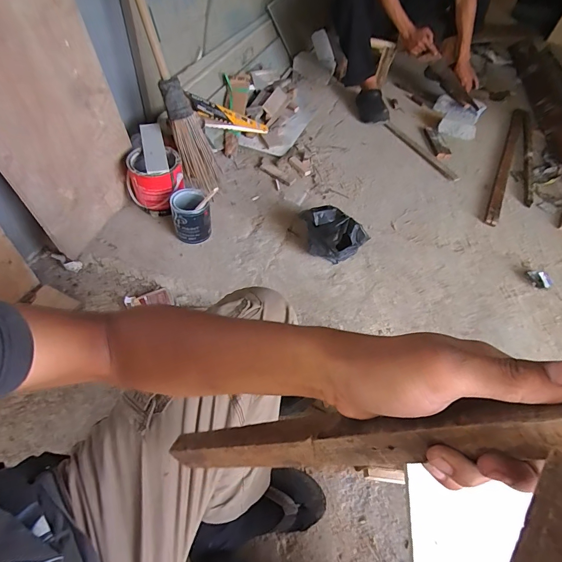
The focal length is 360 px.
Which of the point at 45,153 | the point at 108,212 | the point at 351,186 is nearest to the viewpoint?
the point at 45,153

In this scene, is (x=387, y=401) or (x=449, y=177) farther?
(x=449, y=177)

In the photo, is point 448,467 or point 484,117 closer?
point 448,467

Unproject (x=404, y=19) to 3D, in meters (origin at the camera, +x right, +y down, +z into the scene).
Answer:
(0.538, -1.137, 1.544)

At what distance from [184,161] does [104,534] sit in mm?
1016

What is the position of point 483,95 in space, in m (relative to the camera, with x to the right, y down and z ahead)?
(1.032, -0.947, 1.813)

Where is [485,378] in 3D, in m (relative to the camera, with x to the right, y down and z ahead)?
(0.092, 0.044, 0.160)

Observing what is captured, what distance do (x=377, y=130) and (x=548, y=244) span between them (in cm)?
78.0

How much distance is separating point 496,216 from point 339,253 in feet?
2.107

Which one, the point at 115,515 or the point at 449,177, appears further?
the point at 449,177

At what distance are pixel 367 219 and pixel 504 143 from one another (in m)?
0.873

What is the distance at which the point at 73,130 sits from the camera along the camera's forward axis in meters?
0.893

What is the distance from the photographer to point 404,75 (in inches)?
67.12

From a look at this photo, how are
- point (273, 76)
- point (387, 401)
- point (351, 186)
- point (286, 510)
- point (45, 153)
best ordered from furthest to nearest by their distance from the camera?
1. point (273, 76)
2. point (351, 186)
3. point (45, 153)
4. point (286, 510)
5. point (387, 401)

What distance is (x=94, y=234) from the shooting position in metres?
1.036

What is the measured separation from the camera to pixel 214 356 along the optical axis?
272 mm

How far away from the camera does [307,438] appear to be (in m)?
0.250

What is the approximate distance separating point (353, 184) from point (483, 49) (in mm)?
1668

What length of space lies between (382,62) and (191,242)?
134.9 centimetres

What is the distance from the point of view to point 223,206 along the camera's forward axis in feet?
3.905

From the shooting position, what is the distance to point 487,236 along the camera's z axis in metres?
1.195

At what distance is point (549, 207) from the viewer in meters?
1.321

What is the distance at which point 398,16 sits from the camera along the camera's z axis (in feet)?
4.874
